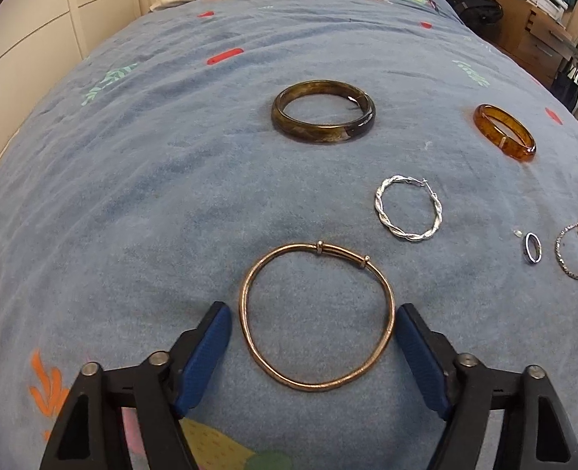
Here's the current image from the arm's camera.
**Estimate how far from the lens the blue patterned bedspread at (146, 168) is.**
14.9 centimetres

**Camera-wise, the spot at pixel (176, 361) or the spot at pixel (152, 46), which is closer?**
the spot at pixel (176, 361)

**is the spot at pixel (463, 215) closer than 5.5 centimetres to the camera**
no

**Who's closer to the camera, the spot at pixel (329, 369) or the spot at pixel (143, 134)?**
the spot at pixel (329, 369)

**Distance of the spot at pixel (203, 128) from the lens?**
16.8 centimetres

